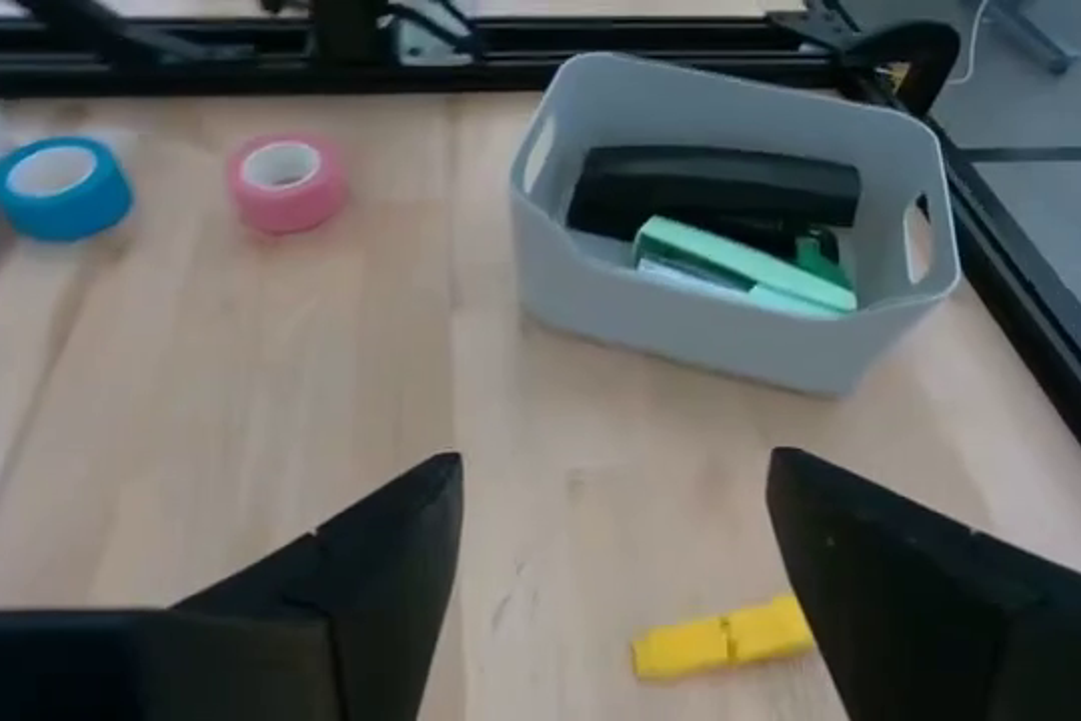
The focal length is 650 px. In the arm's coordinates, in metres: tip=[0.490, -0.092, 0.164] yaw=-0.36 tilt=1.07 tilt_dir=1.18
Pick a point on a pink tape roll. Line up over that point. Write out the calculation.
Pink tape roll: pixel (289, 183)
Spot straight below the gripper: (559, 707)
Gap right in the picture ≈ -0.156 m
Gap up in the picture ≈ 0.264 m
Picture right, in the arm's axes = (cos(yaw), sin(yaw)) = (cos(-0.36), sin(-0.36)) = (0.936, -0.352)
Picture up, in the arm's axes = (-sin(yaw), cos(yaw)) = (0.352, 0.936)
Move = gap right × picture right + gap up × picture up = -0.156 × (0.936, -0.352) + 0.264 × (0.352, 0.936) = (-0.053, 0.302) m
Target = tip + move = (0.490, -0.092) + (-0.053, 0.302) = (0.437, 0.210) m
Distance to move = √((-0.053)² + 0.302²) = 0.307 m
Lined up already (within 0.02 m)? 0.307 ≥ 0.02, so no
